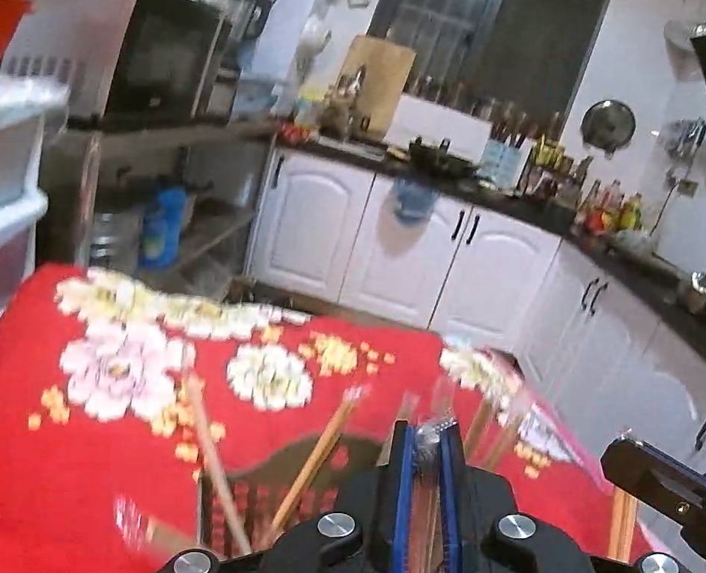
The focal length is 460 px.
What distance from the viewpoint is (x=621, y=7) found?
1881 millimetres

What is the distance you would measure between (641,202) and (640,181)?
0.176 meters

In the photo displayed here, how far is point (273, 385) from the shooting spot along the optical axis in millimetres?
532

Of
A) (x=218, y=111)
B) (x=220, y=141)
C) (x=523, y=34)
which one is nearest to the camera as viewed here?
(x=218, y=111)

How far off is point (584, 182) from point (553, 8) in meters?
1.011

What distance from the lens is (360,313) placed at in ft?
6.601

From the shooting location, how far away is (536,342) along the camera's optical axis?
5.929ft

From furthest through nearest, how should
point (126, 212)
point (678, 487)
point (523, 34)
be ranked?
point (523, 34), point (126, 212), point (678, 487)

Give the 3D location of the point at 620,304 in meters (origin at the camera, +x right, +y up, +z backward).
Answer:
(0.821, -0.042, -1.259)

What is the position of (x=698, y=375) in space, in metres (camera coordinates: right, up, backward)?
(0.779, -0.190, -0.823)

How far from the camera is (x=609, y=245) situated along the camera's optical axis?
1.568m

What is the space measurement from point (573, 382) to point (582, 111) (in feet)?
4.941

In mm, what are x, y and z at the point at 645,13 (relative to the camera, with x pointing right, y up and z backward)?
(1526, 1588, -1851)

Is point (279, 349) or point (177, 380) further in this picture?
point (279, 349)

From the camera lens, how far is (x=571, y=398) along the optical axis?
1.402 m

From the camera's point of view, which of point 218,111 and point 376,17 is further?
point 376,17

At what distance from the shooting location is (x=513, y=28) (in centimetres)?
210.5

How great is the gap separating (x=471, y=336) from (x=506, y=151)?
0.977 metres

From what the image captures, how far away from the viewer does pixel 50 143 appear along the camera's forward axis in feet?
2.028

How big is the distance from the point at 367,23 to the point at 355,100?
17.23 inches

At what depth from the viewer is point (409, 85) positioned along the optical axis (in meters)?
2.213

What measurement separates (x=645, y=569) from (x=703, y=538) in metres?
0.096

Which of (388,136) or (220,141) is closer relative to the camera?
(220,141)
